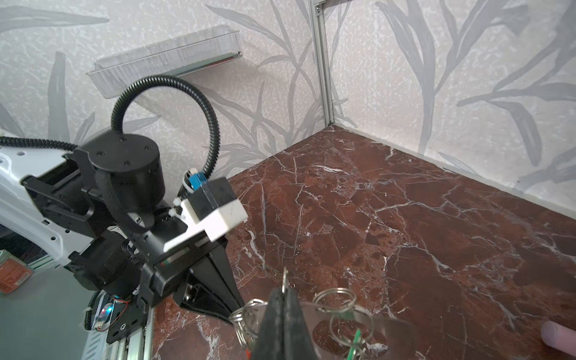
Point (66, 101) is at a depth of 52.2 cm.
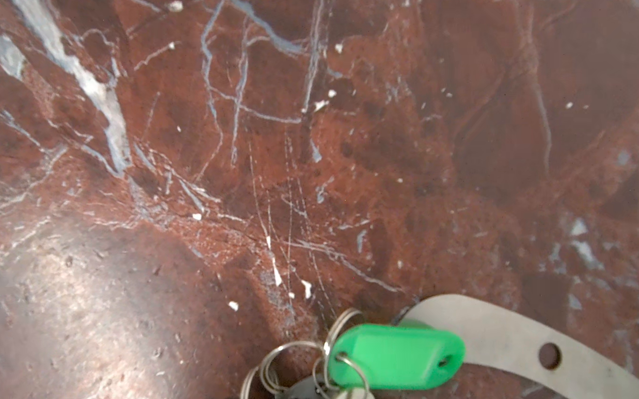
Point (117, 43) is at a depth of 10.3 cm.
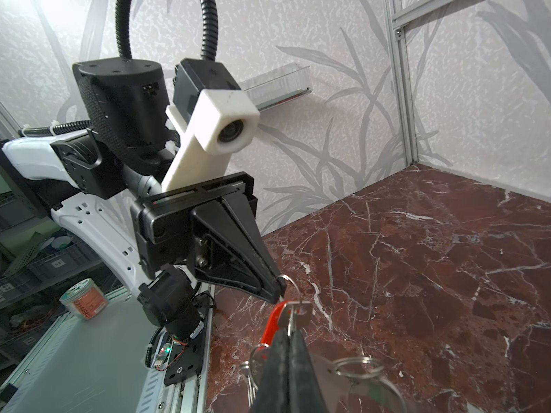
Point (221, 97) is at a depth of 13.2 cm.
